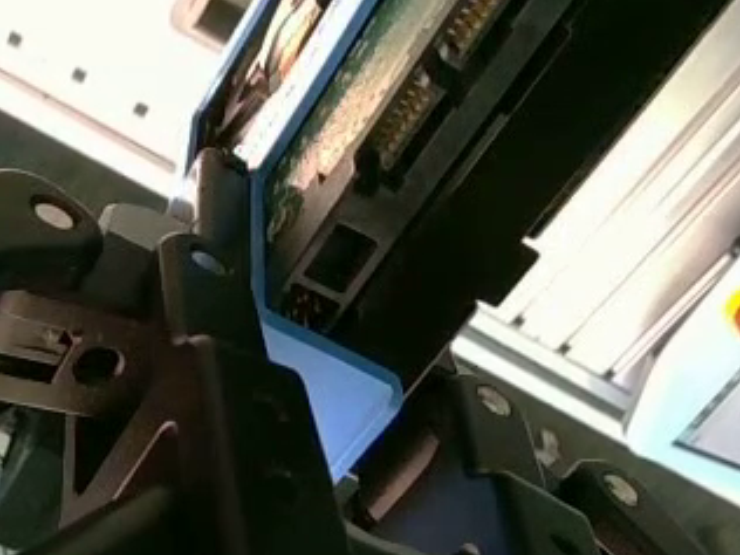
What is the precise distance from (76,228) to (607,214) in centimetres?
51.8

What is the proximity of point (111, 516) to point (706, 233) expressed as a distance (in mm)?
576

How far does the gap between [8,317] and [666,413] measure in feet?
1.88

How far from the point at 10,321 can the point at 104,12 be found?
1.446 feet

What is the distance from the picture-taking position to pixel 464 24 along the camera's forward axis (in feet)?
0.40

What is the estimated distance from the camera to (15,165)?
4.627 ft

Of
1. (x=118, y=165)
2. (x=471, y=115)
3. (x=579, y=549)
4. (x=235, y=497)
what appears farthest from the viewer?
(x=118, y=165)

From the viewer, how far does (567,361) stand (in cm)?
64.8

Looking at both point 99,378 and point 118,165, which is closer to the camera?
point 99,378

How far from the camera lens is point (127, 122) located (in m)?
0.53

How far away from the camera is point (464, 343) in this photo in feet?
2.07

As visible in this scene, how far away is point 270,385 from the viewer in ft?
0.31

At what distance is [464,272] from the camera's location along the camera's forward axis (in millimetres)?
134

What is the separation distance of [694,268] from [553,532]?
0.55 metres

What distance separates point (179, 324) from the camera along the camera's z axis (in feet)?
0.34

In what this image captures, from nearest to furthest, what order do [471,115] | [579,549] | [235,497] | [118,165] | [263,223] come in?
1. [235,497]
2. [579,549]
3. [471,115]
4. [263,223]
5. [118,165]

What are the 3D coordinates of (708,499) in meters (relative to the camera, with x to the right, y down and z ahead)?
(0.644, 0.431, 1.870)

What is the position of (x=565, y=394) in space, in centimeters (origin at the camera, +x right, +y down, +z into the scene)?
(13.3, 8.1, 66.2)

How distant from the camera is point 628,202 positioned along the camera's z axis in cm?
59.1

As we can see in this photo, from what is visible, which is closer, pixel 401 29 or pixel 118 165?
pixel 401 29

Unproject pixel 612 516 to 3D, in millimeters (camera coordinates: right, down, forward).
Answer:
(31, 31, 124)

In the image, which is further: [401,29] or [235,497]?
[401,29]

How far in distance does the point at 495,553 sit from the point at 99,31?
468 mm
